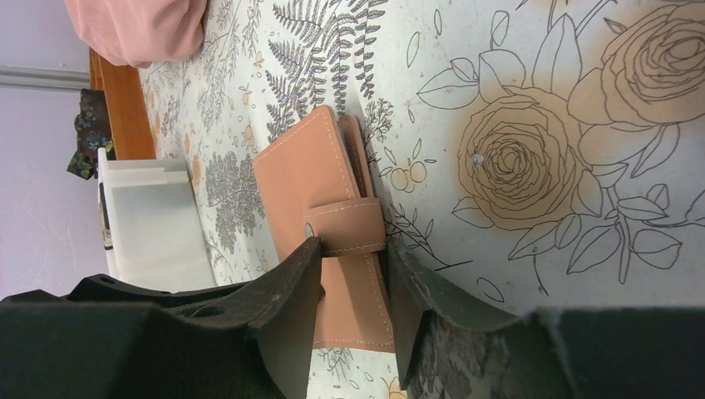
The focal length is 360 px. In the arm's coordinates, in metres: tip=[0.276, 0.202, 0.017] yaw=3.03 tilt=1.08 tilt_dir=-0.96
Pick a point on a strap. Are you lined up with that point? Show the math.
Strap: pixel (346, 222)
Spot straight below the gripper: (354, 247)
Gap right in the picture ≈ 0.002 m
Gap up in the picture ≈ 0.011 m
Picture right, in the arm's axes = (cos(yaw), sin(yaw)) = (cos(3.03), sin(3.03)) = (-0.994, 0.111)
Picture up, in the arm's axes = (-sin(yaw), cos(yaw)) = (-0.111, -0.994)
Move = gap right · picture right + gap up · picture up = 0.002 · (-0.994, 0.111) + 0.011 · (-0.111, -0.994) = (-0.003, -0.011) m
New position = tip + move = (0.276, 0.202) + (-0.003, -0.011) = (0.273, 0.191) m
Distance to move = √((-0.003)² + (-0.011)²) = 0.011 m
Lined up (within 0.02 m)? 0.011 < 0.02, so yes
